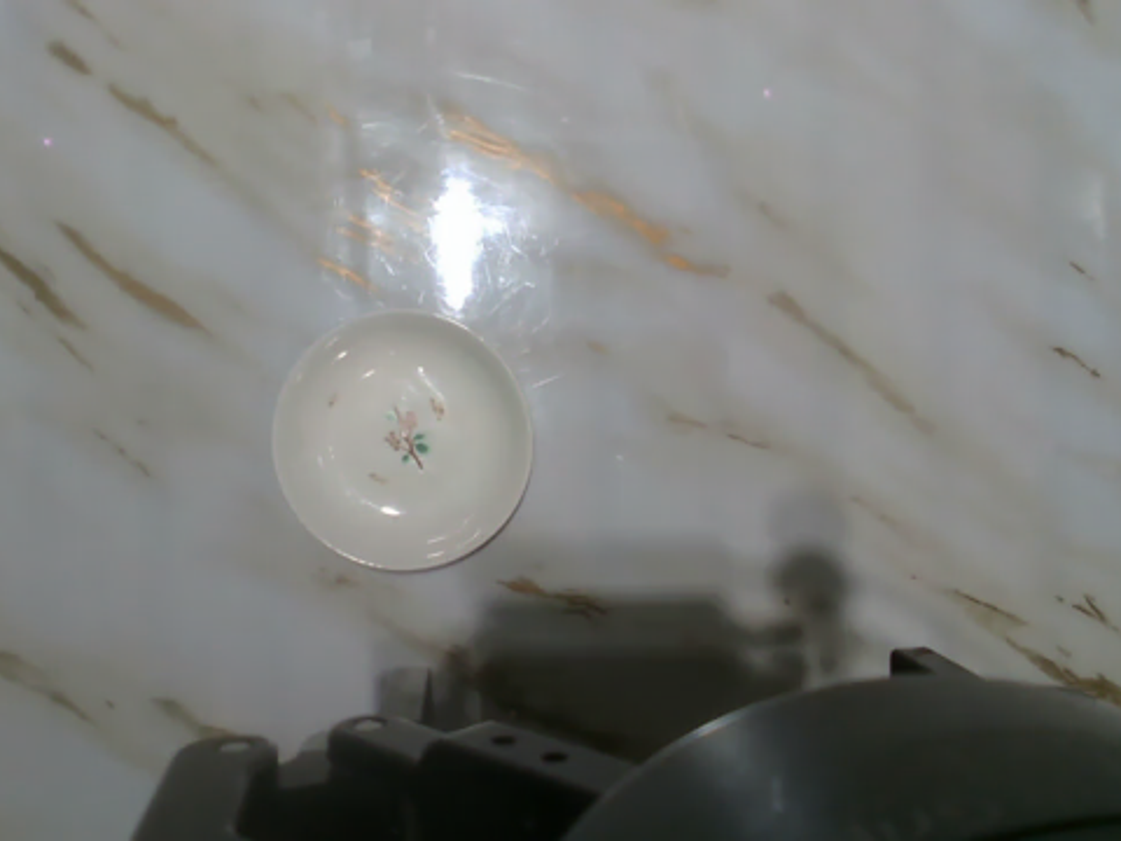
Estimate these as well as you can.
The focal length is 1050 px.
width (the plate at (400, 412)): 10.4 centimeters.
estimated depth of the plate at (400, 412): 42.7 centimeters.
